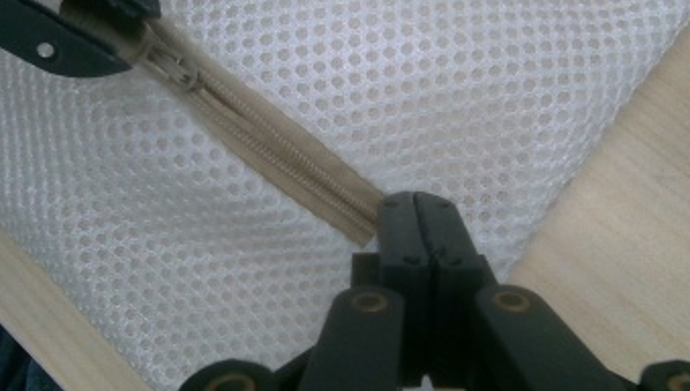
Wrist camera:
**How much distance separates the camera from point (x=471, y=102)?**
4.4 in

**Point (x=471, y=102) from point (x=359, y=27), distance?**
1.4 in

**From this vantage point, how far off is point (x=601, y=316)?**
4.2 in

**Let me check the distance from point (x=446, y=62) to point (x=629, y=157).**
2.1 in

